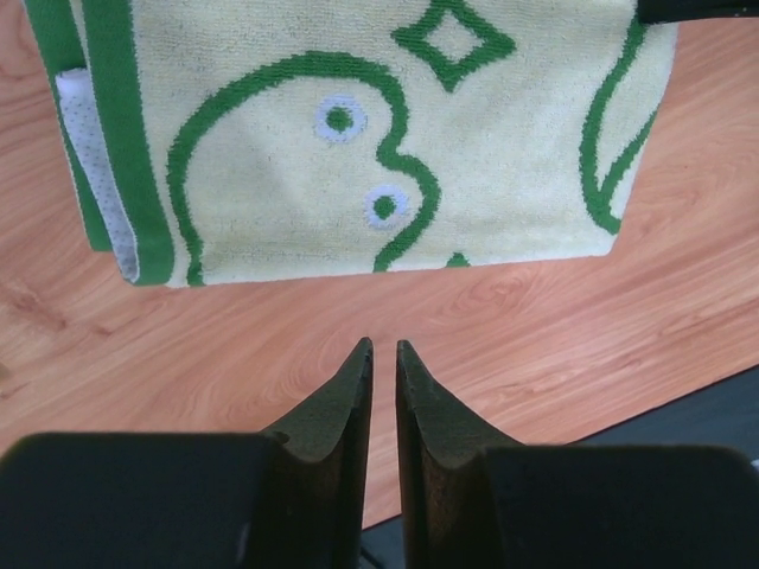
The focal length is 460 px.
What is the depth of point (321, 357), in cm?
27.4
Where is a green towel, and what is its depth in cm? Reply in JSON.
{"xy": [252, 139], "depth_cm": 18.5}
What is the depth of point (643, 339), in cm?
30.2
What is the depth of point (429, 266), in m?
0.229
